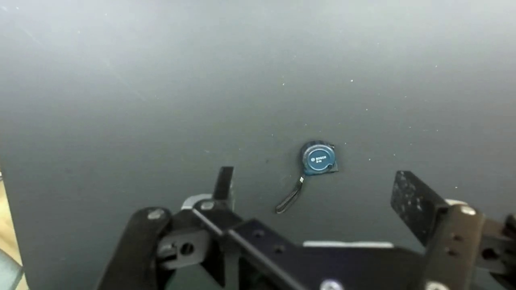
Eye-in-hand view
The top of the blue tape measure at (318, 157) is 3 cm above the work surface.
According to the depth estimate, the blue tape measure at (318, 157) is 53 cm from the camera.
